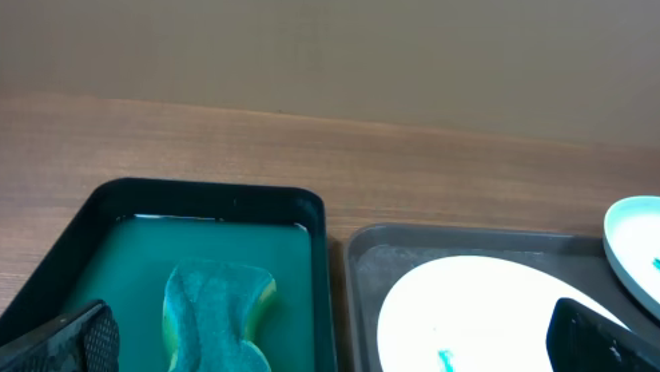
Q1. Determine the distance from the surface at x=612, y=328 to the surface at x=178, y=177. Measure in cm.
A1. Approximately 42.3 centimetres

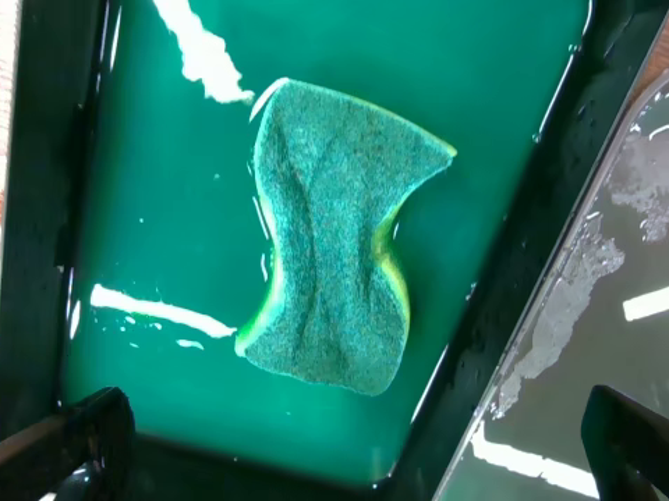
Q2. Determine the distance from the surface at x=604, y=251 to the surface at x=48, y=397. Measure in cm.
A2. Approximately 26.2 centimetres

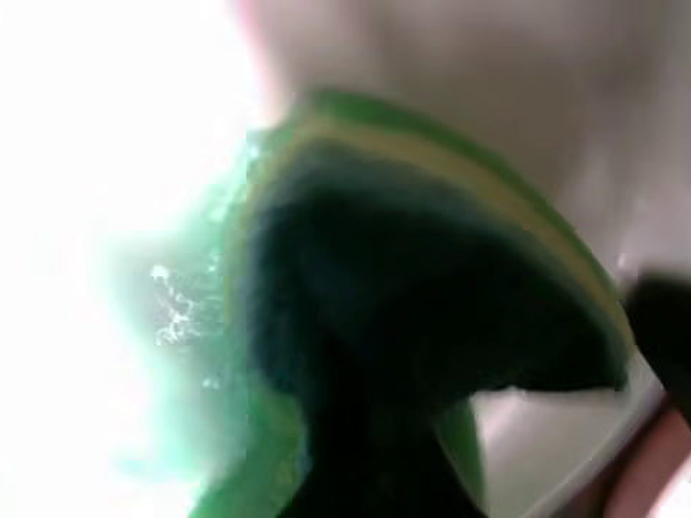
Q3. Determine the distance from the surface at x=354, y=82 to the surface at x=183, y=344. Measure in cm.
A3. Approximately 6.1 centimetres

